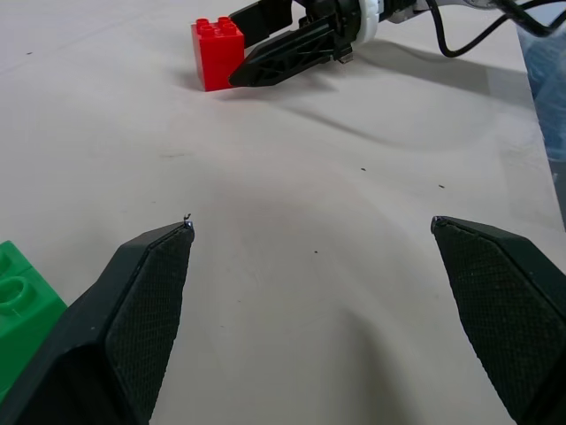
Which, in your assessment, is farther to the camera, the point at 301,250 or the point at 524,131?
the point at 524,131

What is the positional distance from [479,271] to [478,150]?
17.1 cm

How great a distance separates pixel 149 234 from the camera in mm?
87

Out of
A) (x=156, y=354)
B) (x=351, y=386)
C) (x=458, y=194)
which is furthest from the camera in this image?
(x=458, y=194)

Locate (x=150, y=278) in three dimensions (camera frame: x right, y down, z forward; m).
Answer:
(-0.027, 0.013, 0.072)

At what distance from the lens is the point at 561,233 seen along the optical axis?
0.17 metres

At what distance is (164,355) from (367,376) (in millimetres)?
72

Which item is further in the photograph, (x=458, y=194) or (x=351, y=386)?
(x=458, y=194)

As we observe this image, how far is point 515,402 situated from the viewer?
67 millimetres

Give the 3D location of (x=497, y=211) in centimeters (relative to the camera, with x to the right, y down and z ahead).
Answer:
(11.3, -0.1, 18.1)

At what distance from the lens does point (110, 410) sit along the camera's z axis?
6.1 cm

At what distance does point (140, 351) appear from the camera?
0.217 feet

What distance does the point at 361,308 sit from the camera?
0.14 metres

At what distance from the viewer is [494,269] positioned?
0.242 ft

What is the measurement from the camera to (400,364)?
0.393ft

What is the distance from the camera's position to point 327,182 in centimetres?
18.7

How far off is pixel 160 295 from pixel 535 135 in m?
0.27

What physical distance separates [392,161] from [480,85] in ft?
0.47

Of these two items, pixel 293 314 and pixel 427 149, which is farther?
pixel 427 149

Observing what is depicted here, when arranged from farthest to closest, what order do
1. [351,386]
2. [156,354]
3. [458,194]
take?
[458,194], [351,386], [156,354]

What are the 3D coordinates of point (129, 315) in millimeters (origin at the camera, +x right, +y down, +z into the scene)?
(-28, 18, 63)

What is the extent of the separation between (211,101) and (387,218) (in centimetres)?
14.2

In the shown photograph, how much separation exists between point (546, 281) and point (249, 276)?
10.2cm
